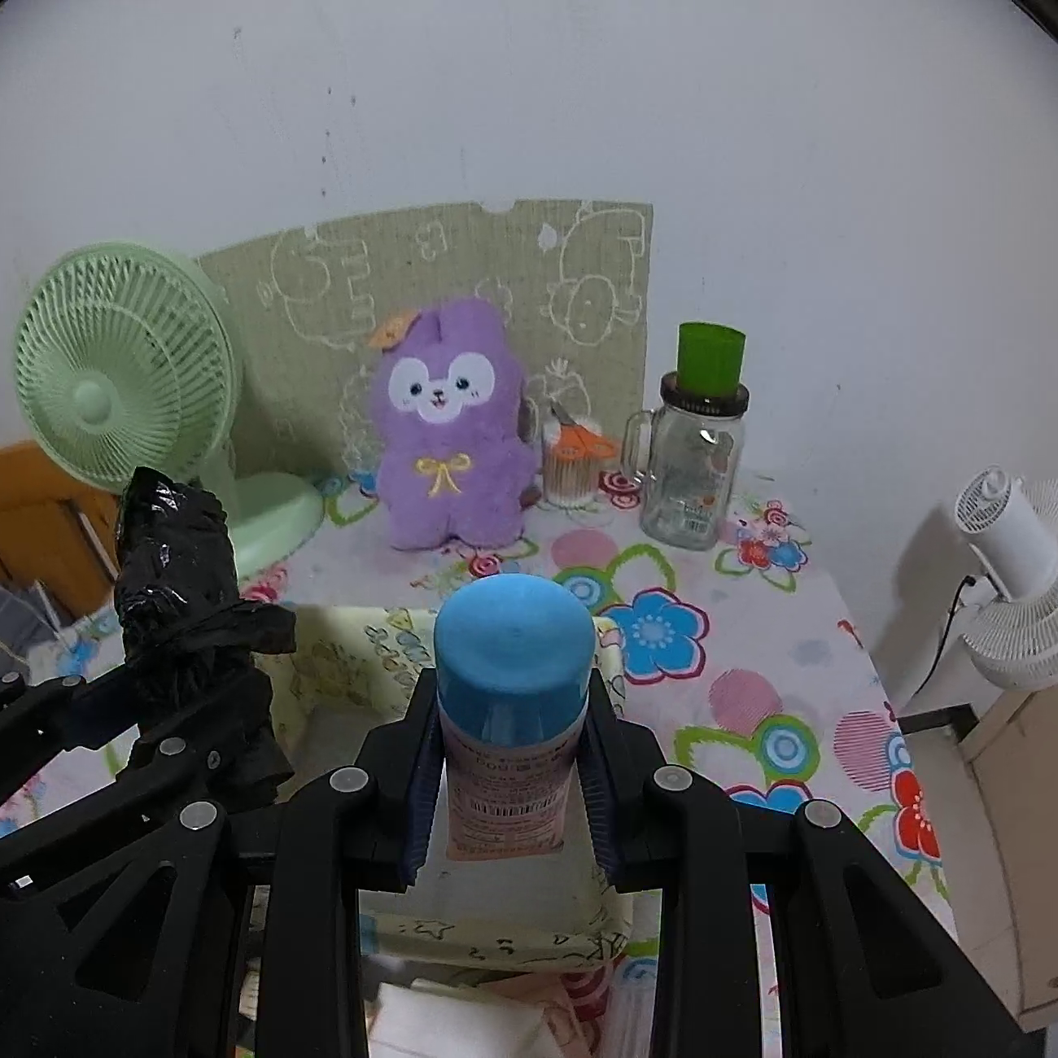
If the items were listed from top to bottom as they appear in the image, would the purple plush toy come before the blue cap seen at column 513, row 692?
yes
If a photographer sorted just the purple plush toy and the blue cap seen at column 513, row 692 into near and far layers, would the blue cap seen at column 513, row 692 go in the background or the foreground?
the foreground
